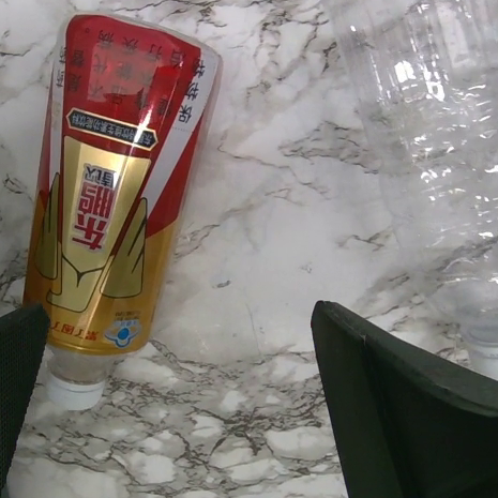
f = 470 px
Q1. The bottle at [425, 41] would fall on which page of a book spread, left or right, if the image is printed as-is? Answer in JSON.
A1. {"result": "right"}

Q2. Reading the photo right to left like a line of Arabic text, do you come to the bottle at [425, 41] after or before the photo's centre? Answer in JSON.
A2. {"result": "before"}

